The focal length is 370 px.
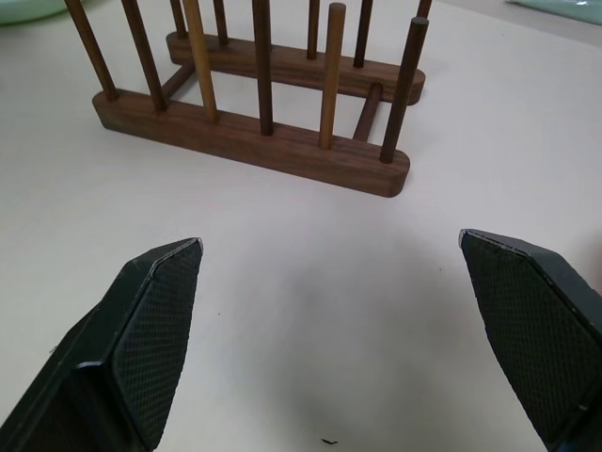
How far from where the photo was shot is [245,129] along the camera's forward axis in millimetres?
222

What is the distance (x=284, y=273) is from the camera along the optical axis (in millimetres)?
181

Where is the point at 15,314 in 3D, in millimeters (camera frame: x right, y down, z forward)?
(-129, 41, 169)

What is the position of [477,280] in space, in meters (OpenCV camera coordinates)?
(0.046, 0.014, 0.094)

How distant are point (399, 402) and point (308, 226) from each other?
0.307ft

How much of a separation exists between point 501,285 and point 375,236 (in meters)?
0.111

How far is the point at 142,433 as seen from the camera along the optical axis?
0.216 ft

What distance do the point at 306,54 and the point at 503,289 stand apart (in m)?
0.257

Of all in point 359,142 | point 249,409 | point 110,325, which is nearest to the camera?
point 110,325

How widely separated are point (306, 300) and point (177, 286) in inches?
3.77

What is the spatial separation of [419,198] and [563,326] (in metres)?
0.153

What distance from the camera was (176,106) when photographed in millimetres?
239

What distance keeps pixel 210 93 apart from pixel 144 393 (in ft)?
0.601

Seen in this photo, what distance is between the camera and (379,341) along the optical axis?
0.159 meters

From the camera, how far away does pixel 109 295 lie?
0.223 feet

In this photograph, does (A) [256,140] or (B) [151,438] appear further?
(A) [256,140]

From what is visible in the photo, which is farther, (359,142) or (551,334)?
(359,142)

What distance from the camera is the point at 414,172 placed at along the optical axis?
0.226 metres

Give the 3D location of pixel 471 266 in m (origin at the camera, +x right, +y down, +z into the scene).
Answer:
(0.046, 0.011, 0.097)

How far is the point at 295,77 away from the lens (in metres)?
0.284

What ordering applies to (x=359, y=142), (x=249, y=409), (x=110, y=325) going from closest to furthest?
(x=110, y=325) < (x=249, y=409) < (x=359, y=142)

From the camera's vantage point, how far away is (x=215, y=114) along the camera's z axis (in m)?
0.224
